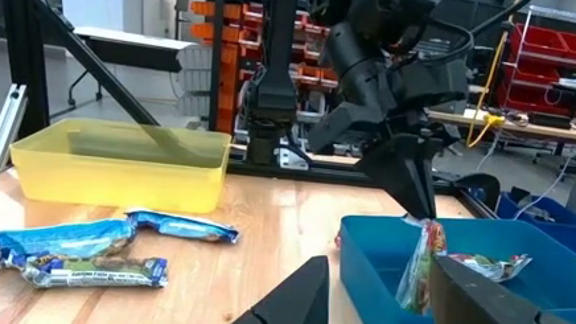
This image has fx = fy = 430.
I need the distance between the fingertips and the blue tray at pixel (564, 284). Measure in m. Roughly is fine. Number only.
0.45
